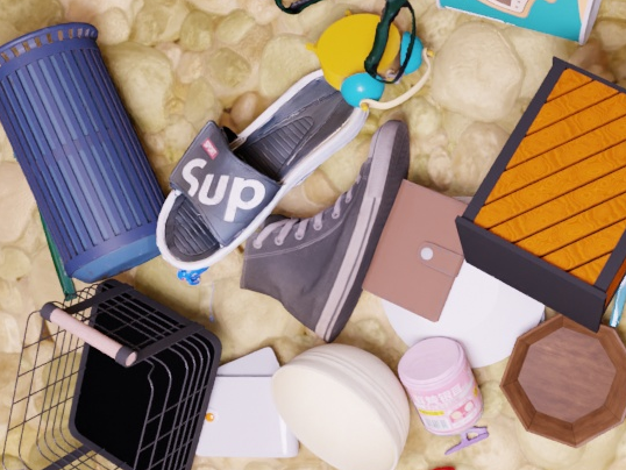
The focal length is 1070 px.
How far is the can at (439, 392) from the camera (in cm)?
105.1
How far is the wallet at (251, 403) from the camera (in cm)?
114.1
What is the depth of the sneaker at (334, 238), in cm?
108.5
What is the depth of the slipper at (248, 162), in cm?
106.9
